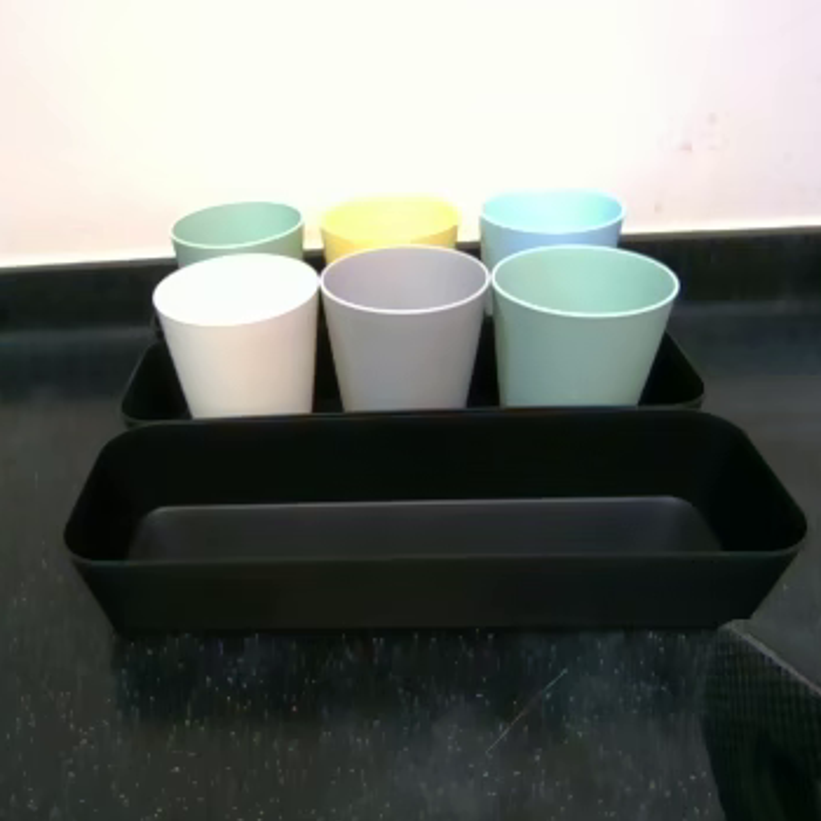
Query: Which side of the grey cup at <402, 292> is the inner side, facing the mint cup at <559, 320>, in the image, right or left?
Result: right
Query: When shrinking the frame from the right edge only, which survives the crop longest, the yellow cup at <381, 221> or the mint cup at <559, 320>?
Result: the yellow cup
Query: Suppose a robot drags the tray at <606, 517> a little to the left. Relative to the image, is that away from the centre or toward the centre?
Result: toward the centre
Query: Should a rope on the tray at <606, 517> be pulled leftwards to centre it in the frame?
Result: yes
